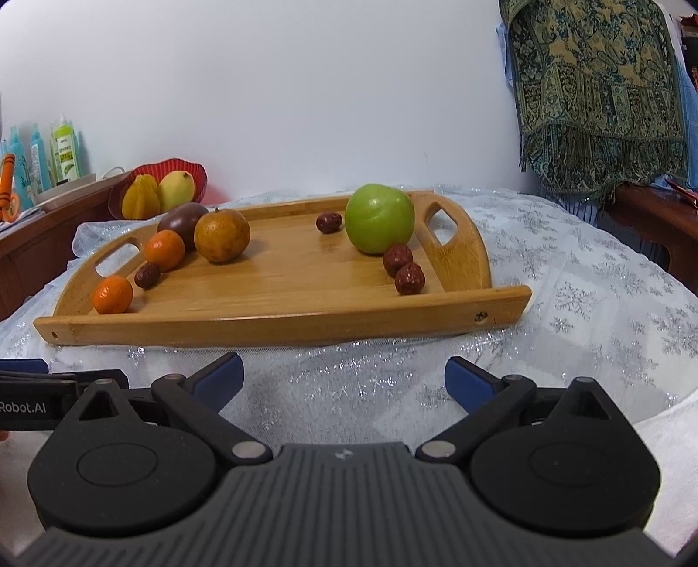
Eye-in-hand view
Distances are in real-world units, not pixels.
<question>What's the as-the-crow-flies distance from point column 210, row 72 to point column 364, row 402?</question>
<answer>approximately 76.5 cm</answer>
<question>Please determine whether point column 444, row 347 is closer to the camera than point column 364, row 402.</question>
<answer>no</answer>
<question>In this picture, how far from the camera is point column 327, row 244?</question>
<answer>approximately 30.3 cm</answer>
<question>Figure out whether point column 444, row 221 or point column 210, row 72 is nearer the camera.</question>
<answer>point column 444, row 221</answer>
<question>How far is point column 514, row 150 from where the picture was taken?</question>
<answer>approximately 66.0 cm</answer>
